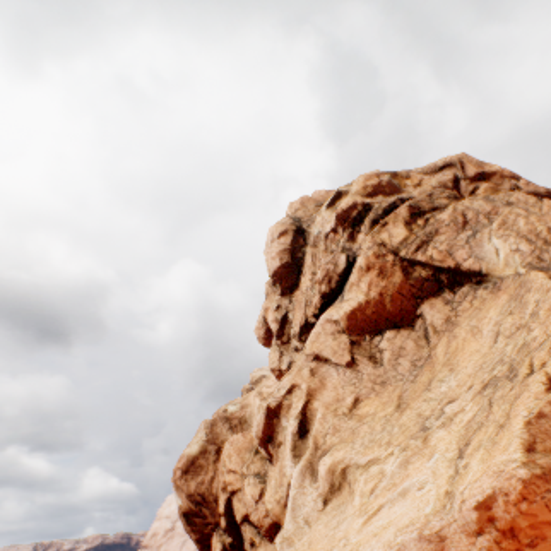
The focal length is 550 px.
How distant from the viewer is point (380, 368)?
21.5 m

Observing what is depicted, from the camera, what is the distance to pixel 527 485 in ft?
41.9

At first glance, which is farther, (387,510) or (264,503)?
(264,503)

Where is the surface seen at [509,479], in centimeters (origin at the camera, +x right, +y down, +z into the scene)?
(607, 530, 1296)

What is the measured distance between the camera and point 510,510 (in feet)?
41.9

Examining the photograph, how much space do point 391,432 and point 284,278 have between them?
468 inches

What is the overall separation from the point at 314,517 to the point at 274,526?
5437mm

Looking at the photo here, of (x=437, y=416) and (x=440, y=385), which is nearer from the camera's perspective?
(x=437, y=416)

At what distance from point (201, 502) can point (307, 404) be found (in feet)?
68.0

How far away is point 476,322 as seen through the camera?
66.9 ft

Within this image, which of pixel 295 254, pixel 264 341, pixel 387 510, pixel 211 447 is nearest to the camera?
pixel 387 510

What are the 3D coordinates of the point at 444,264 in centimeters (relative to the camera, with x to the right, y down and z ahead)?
(737, -39, 2345)

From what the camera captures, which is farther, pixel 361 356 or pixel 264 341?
pixel 264 341

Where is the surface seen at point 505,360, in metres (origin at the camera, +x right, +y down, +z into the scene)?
(7.85, 2.89, 17.62)

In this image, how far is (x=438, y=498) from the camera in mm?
14267

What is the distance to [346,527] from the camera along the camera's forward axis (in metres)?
15.3

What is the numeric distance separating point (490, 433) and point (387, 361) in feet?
23.2

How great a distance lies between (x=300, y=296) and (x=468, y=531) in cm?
1564

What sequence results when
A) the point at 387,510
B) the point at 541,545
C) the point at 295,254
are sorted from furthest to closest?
the point at 295,254, the point at 387,510, the point at 541,545

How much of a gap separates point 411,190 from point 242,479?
16965 millimetres

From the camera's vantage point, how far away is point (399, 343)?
22.2 m

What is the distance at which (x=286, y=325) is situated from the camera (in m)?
27.8

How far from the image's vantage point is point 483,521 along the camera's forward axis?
13005 mm
